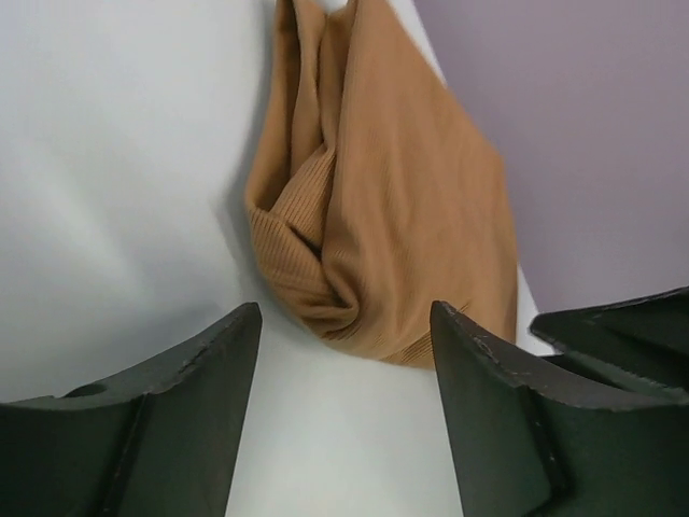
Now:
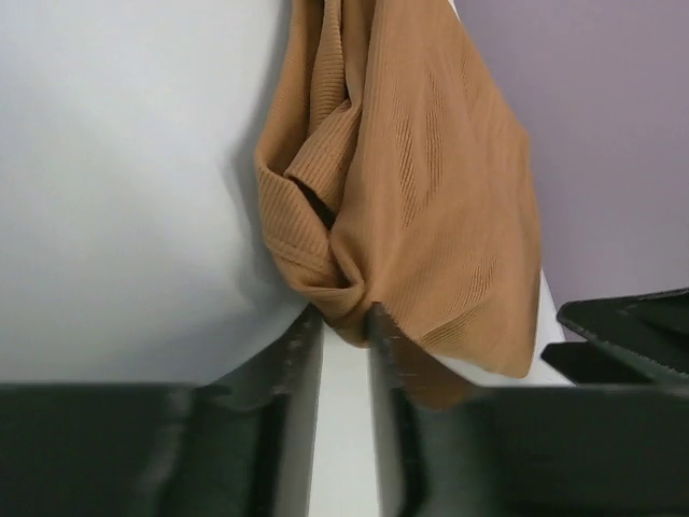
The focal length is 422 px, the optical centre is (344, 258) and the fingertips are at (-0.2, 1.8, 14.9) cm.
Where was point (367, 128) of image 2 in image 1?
[344, 170]
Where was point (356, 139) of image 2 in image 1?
[332, 180]
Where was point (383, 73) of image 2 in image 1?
[356, 121]
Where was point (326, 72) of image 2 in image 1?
[304, 120]
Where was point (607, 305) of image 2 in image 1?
[576, 315]
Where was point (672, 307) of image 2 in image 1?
[635, 315]
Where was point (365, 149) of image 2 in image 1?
[343, 188]
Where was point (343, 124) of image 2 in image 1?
[321, 166]
